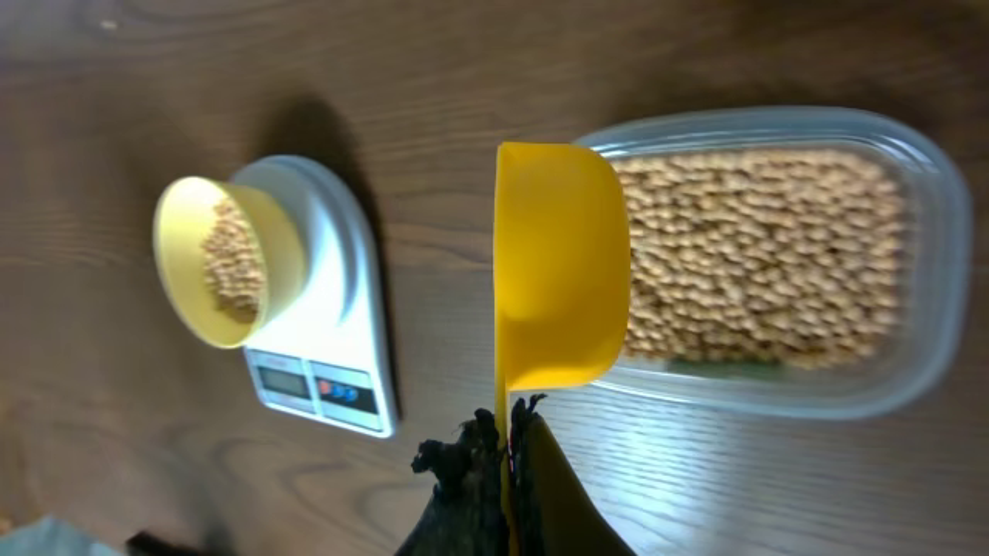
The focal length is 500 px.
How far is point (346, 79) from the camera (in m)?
0.35
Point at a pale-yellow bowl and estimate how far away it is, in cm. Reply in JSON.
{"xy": [190, 198], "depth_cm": 35.1}
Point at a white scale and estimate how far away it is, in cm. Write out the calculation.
Location: (317, 352)
Edges: (294, 157), (325, 422)
Apparent size = √((325 - 294)² + (422 - 157)²) = 267 px
Physical size ≈ 21.9 cm
Depth = focal length × physical size / apparent size = 500 × 21.9 / 267 = 41.0 cm
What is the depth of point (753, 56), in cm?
23.7
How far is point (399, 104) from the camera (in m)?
0.34
